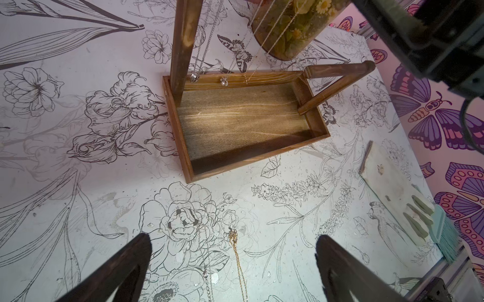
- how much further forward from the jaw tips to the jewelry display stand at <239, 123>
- 9.5 in
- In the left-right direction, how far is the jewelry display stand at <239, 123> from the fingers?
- 0.4 in right
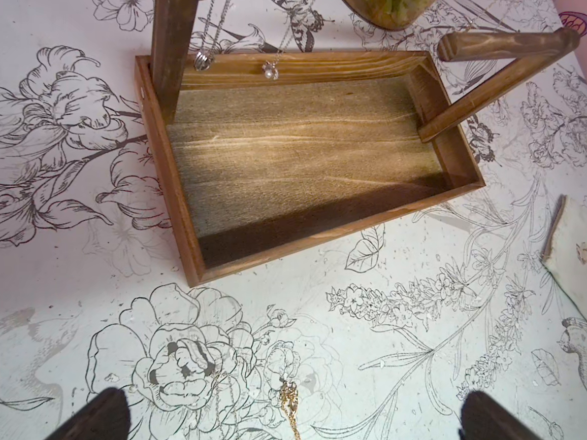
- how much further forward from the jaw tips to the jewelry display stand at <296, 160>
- 9.0 in
